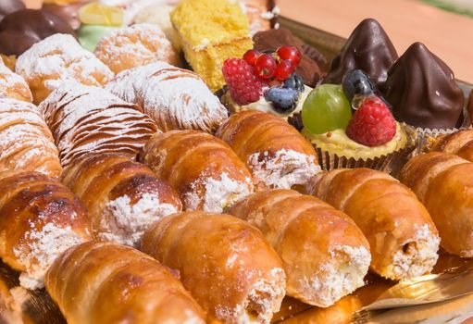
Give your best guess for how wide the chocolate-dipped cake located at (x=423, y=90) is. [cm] roughly 3.1 centimetres
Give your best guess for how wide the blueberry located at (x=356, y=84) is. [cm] roughly 1.4 centimetres
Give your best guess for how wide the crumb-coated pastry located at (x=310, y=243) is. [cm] roughly 3.1 centimetres
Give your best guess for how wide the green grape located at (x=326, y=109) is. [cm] roughly 2.1 centimetres
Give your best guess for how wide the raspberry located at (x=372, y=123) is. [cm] roughly 1.9 centimetres
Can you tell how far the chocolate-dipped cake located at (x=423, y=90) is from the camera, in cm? roughly 38.4 centimetres
